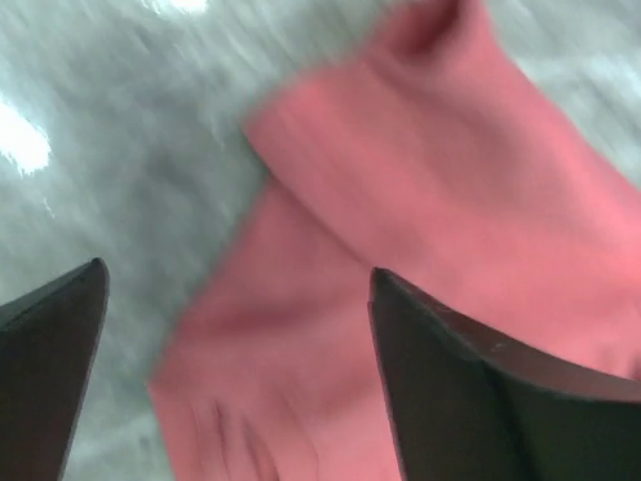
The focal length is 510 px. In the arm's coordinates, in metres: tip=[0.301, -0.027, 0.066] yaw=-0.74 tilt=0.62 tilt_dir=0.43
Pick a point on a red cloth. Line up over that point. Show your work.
Red cloth: at (420, 160)
Where the gripper would land: (205, 218)
Offset right in the image ≈ 0.089 m
Offset up in the image ≈ 0.020 m
Image right, in the arm's axes = (cos(yaw), sin(yaw)) = (cos(-0.74), sin(-0.74)) = (0.738, -0.674)
Image up, in the arm's axes = (-sin(yaw), cos(yaw)) = (0.674, 0.738)
Move = offset right · image right + offset up · image up = 0.089 · (0.738, -0.674) + 0.020 · (0.674, 0.738) = (0.079, -0.045) m
Goal = tip + move = (0.301, -0.027) + (0.079, -0.045) = (0.380, -0.072) m
Distance to move = √(0.079² + (-0.045)²) = 0.091 m
Already lined up (within 0.02 m)? 0.091 ≥ 0.02, so no
